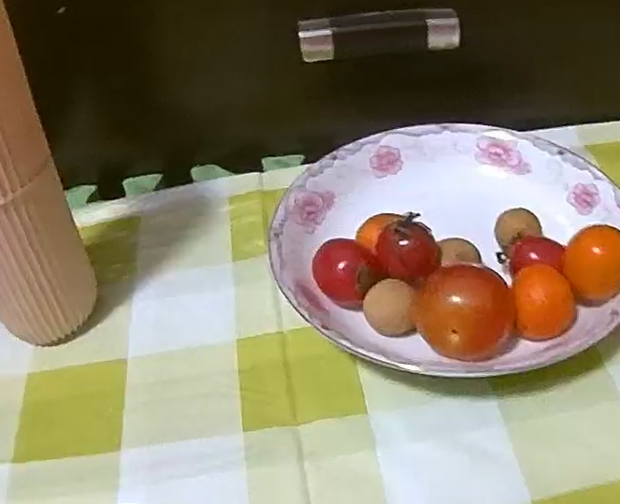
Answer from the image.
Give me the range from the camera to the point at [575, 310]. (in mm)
298 millimetres.
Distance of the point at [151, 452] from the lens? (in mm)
295 millimetres.
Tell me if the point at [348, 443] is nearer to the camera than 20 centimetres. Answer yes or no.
No.
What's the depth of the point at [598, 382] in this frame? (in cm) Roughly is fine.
29 centimetres.
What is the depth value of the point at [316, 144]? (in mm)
450 millimetres.
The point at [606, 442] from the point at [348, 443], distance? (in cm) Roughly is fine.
11 centimetres.
